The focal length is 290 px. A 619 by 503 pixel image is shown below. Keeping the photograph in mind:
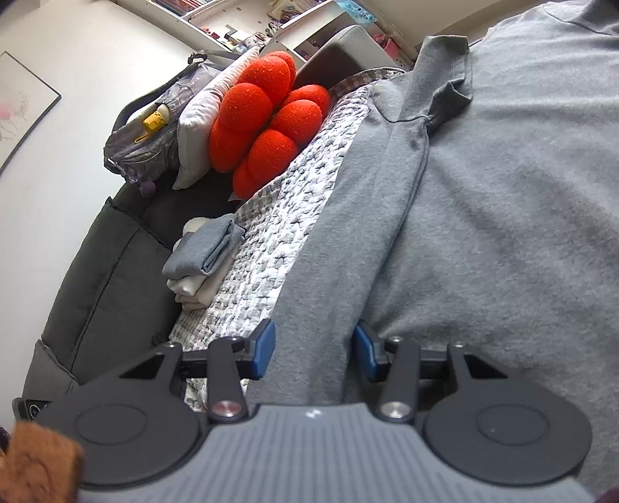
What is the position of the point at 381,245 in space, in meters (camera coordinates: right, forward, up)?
(0.045, 0.183, 0.007)

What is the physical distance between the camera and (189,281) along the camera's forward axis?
0.51 m

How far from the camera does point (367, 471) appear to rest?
0.129 feet

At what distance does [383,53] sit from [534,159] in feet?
2.56

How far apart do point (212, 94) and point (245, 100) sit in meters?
0.14

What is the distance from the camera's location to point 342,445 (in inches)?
1.82

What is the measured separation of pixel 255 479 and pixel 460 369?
6.1cm

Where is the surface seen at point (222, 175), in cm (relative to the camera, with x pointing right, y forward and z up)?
(-28.1, 86.3, 25.9)

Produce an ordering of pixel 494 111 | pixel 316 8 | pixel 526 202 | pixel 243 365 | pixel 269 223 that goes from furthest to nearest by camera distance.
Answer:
1. pixel 316 8
2. pixel 269 223
3. pixel 494 111
4. pixel 526 202
5. pixel 243 365

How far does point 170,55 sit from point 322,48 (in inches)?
39.77

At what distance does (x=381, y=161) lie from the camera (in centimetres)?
23.1

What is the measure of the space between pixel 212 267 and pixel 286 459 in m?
0.49

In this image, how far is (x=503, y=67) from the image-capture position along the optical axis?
170mm

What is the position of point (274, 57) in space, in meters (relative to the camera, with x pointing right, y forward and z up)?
(-0.090, 0.584, 0.493)

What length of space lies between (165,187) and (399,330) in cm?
92.0

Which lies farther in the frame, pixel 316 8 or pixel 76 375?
pixel 316 8

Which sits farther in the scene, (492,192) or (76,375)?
(76,375)

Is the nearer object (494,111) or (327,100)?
(494,111)

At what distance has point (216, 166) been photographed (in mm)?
702

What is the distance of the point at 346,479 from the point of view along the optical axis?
0.123ft

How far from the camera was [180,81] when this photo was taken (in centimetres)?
67.1

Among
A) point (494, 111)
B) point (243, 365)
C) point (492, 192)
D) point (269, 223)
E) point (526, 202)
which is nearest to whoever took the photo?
point (243, 365)

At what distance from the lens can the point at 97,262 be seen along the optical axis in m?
0.74
